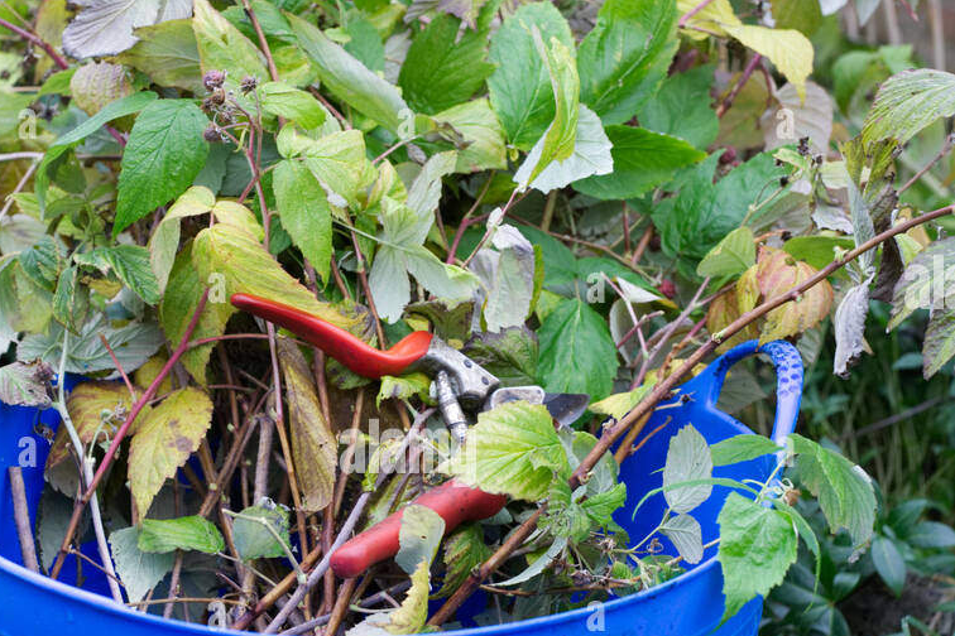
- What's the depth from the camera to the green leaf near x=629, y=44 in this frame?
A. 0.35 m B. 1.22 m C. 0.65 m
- B.
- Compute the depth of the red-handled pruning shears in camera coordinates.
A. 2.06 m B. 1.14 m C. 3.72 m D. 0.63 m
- B.
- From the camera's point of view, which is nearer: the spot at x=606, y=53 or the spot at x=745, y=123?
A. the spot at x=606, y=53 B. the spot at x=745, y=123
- A.
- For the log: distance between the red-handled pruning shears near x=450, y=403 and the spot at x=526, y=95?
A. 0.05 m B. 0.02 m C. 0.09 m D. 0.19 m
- D.
